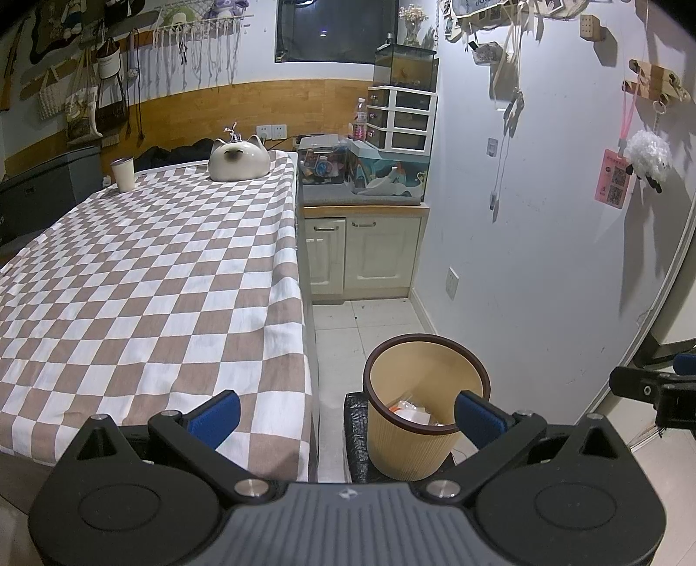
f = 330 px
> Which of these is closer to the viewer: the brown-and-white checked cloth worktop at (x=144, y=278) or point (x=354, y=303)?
brown-and-white checked cloth worktop at (x=144, y=278)
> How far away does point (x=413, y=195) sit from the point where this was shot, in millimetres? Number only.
1377
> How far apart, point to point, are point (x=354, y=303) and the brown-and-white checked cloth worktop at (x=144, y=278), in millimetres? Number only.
1288
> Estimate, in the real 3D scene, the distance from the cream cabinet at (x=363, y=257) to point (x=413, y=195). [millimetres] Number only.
371
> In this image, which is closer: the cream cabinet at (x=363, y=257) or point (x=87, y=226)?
point (x=87, y=226)
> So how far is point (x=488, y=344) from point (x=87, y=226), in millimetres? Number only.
1188
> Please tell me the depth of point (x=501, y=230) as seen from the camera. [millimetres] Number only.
850
